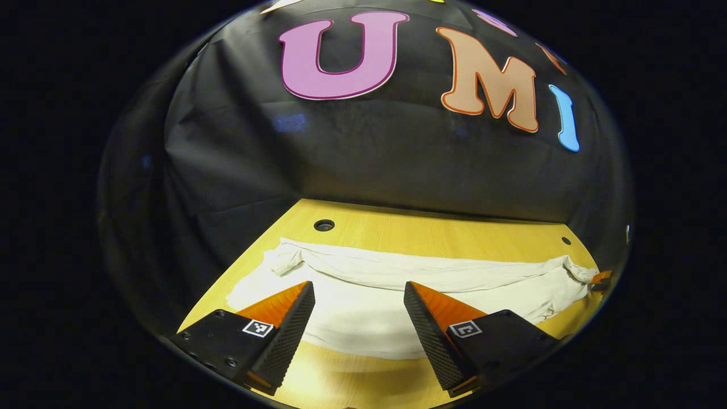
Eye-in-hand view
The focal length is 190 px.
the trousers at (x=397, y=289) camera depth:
26.2 cm.
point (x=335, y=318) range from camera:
21.5 cm.
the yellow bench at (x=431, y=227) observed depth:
41.7 cm.
